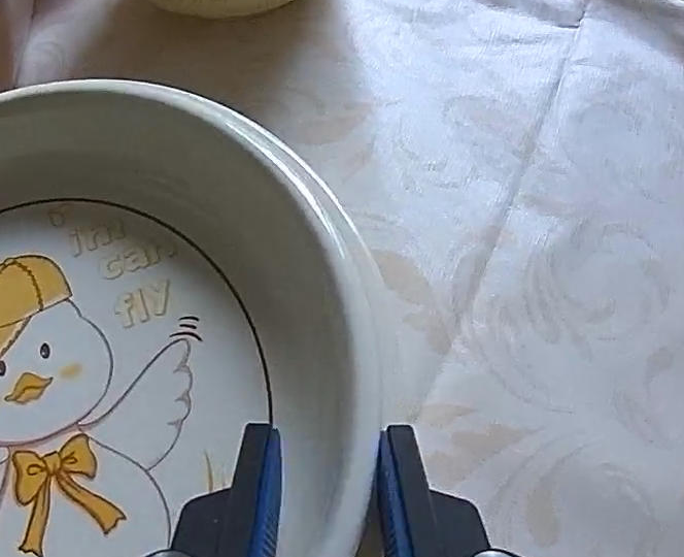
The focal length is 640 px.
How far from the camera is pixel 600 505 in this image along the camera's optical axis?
155mm

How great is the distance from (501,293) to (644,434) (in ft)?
0.197

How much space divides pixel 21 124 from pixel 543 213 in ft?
0.540

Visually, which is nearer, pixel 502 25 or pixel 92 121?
pixel 92 121

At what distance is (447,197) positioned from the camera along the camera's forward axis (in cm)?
19.9

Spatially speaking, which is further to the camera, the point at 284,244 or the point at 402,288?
the point at 402,288

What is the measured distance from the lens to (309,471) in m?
0.137

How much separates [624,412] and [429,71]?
0.136m

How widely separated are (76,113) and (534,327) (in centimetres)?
14.8

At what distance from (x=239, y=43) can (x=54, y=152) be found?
90 millimetres

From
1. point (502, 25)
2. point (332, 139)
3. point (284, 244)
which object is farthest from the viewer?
point (502, 25)

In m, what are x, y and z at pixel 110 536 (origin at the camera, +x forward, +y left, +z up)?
(0.140, 0.057, -0.064)

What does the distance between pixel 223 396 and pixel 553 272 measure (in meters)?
0.105

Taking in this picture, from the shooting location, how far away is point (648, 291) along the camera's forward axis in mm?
184

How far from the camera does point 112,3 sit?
243 mm

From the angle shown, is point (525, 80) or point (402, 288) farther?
point (525, 80)

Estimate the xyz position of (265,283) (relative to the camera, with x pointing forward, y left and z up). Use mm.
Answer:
(160, 19, -1)

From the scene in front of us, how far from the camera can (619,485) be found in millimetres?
158

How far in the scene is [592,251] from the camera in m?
0.191

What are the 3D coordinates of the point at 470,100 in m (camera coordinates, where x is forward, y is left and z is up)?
(0.217, -0.046, 0.063)

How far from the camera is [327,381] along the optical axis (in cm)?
14.2

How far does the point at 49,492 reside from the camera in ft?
0.467

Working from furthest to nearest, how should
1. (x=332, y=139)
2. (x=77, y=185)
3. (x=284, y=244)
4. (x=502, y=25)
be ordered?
(x=502, y=25)
(x=332, y=139)
(x=77, y=185)
(x=284, y=244)
